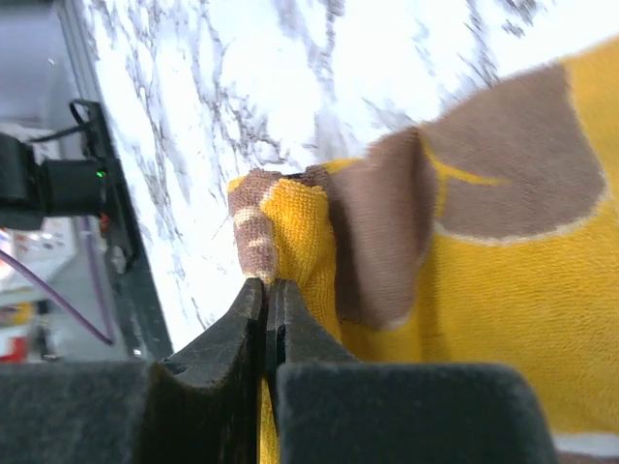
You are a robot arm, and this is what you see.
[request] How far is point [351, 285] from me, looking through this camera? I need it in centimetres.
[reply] Roughly 16.6 centimetres.
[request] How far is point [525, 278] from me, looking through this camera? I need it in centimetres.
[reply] Roughly 13.8 centimetres.
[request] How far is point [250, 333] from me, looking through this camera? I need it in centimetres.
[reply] Roughly 9.4 centimetres.
